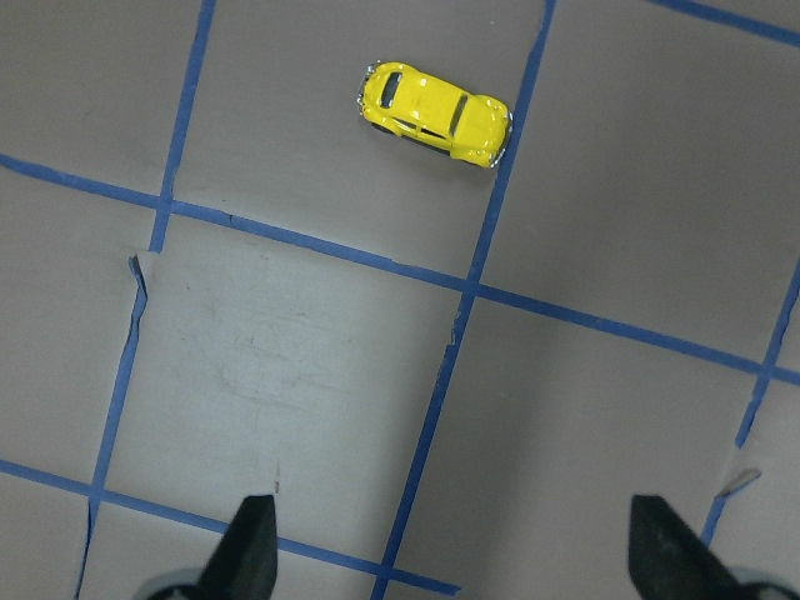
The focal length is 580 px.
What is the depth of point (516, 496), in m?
0.46
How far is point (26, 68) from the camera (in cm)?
42.3
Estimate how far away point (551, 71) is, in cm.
42.6
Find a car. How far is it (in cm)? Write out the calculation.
Position in the image: (406, 103)
Endpoints: (362, 85), (508, 140)
Span in pixels = √((508 − 362)² + (140 − 85)²) = 156 px
Real span ≈ 11.2 cm
Depth = focal length × real span / span in pixels = 580 × 11.2 / 156 = 41.6 cm
